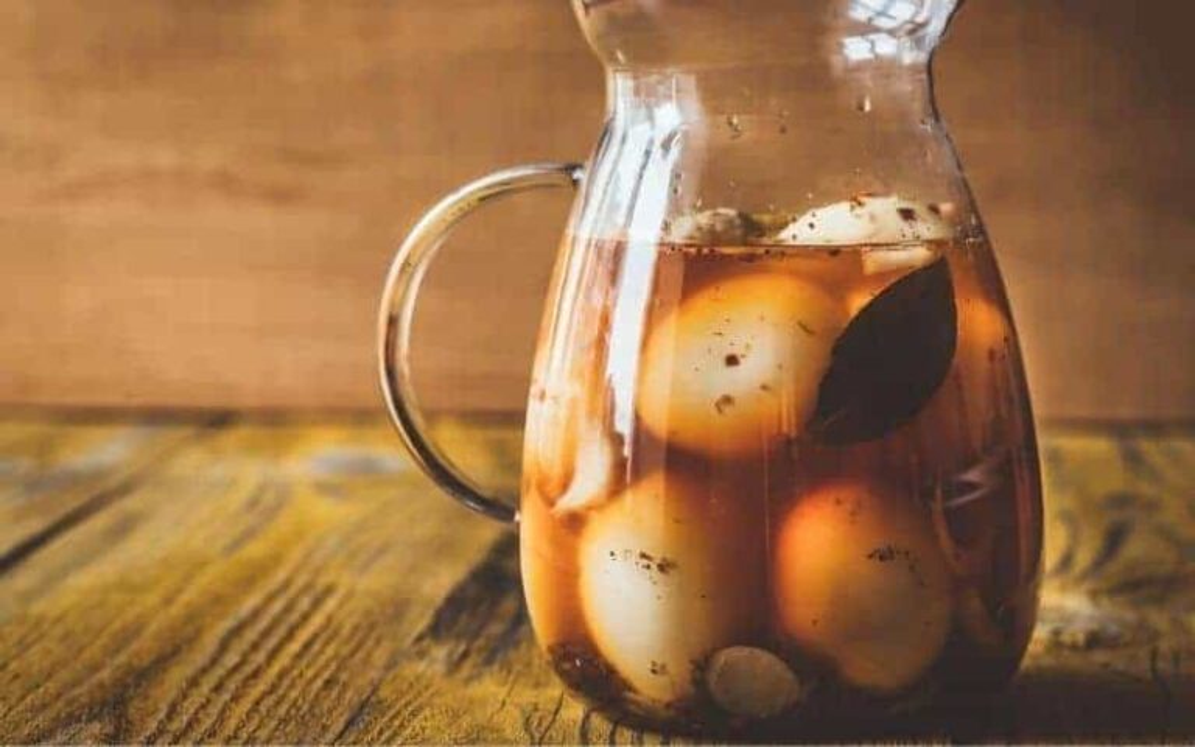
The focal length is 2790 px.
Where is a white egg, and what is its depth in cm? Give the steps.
Position in the image: (671, 579)
Endpoints: (638, 691), (700, 483)
Size in pixels = sqrt((700 - 638)**2 + (691 - 483)**2) = 217 px
True size ~ 5.4 cm
Distance = focal length * true size / size in pixels = 2790 * 5.4 / 217 = 69.4 cm
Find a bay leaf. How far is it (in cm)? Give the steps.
Position in the image: (889, 358)
Endpoints: (830, 442), (949, 270)
Size in pixels = sqrt((949 - 830)**2 + (442 - 270)**2) = 209 px
True size ~ 5.1 cm
Distance = focal length * true size / size in pixels = 2790 * 5.1 / 209 = 68.1 cm
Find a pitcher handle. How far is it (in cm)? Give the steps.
Position in the image: (406, 307)
Endpoints: (416, 462), (472, 182)
Size in pixels = sqrt((472 - 416)**2 + (462 - 182)**2) = 286 px
True size ~ 7.8 cm
Distance = focal length * true size / size in pixels = 2790 * 7.8 / 286 = 76.1 cm
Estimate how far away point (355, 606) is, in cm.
86.5
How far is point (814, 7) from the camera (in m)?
0.70
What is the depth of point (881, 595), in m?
0.68
